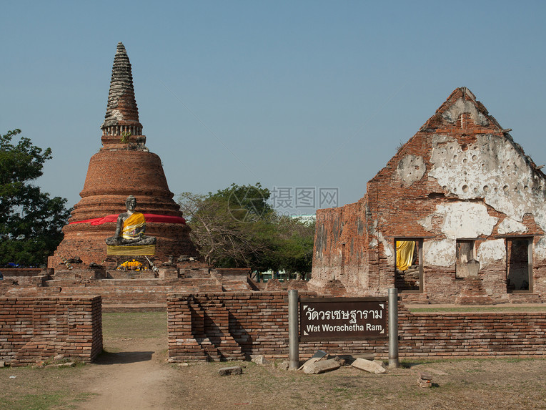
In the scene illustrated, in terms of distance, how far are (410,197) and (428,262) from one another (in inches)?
80.9

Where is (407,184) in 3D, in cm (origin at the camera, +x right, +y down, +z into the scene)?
(415, -64, 1979)

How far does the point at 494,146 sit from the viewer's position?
66.1 ft

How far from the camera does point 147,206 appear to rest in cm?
2643

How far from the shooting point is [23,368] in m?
8.82

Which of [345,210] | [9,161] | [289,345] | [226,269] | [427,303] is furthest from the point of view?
[9,161]

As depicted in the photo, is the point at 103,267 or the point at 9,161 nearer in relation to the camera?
the point at 103,267

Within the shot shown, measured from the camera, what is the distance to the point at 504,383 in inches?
305

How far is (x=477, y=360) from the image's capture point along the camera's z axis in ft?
30.0

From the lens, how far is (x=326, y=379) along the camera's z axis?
8037 mm

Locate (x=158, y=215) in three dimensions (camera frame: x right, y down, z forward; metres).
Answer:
(-4.70, 0.41, 26.46)

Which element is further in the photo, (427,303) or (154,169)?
(154,169)

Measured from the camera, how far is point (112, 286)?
18.9 meters

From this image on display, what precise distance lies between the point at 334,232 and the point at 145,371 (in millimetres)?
17043

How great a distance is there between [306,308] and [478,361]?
2.64 m

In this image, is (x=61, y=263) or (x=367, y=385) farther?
(x=61, y=263)

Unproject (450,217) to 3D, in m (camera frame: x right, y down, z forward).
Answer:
(5.47, 0.40, 19.76)

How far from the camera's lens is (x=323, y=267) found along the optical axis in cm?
2719

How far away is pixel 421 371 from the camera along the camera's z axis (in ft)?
26.5

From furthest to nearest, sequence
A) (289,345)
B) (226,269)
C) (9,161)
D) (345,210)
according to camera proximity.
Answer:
(9,161), (226,269), (345,210), (289,345)

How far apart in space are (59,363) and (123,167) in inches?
748

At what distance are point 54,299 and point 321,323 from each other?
3.87 metres

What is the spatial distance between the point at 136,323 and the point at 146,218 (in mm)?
12116
